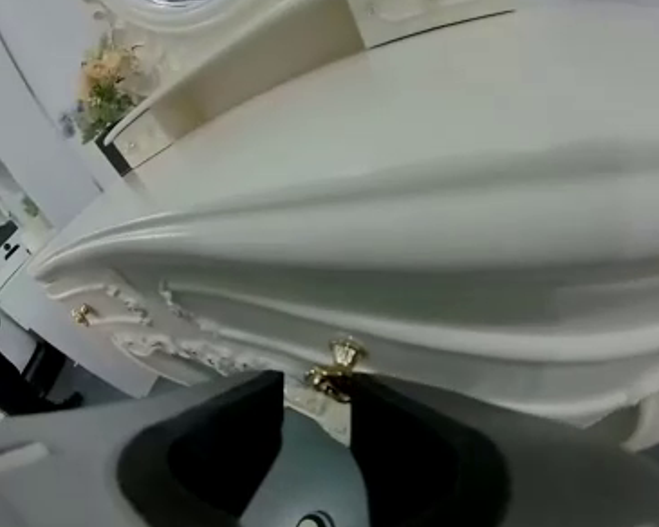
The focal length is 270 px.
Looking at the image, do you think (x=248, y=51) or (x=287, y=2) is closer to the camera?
(x=287, y=2)

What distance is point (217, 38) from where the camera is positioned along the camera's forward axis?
0.37 m

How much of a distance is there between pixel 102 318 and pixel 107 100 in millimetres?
481

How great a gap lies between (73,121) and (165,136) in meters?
0.48

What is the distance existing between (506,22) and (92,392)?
7.193ft

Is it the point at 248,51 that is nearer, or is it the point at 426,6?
the point at 426,6

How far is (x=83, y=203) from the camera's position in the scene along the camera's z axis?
2.885ft

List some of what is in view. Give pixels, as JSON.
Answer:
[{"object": "closed drawer", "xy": [497, 322]}, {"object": "counter", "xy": [461, 123]}, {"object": "gold knob", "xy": [340, 361]}]

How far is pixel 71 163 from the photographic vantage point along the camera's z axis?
807 millimetres

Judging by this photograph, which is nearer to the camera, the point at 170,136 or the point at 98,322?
the point at 98,322

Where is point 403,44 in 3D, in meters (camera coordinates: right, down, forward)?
(0.076, -0.214, 0.216)

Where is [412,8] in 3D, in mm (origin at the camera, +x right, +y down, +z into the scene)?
(90, -261, 206)

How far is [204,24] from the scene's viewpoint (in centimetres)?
34.9

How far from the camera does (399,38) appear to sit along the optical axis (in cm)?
23.8

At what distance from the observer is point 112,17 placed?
341mm

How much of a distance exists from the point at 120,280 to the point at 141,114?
1.268ft

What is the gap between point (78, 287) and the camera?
0.891ft

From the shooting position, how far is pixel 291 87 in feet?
0.94
